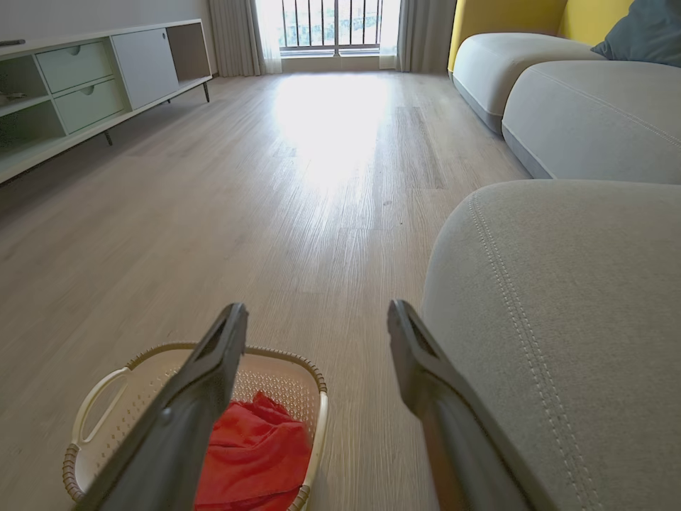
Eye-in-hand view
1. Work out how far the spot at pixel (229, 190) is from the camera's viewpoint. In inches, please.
49.0
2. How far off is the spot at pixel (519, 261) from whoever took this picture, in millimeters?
357
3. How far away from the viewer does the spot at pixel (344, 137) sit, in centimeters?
167.4
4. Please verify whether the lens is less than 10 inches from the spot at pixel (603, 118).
no
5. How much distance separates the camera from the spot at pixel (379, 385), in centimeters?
62.7
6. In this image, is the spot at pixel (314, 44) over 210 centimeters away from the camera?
yes
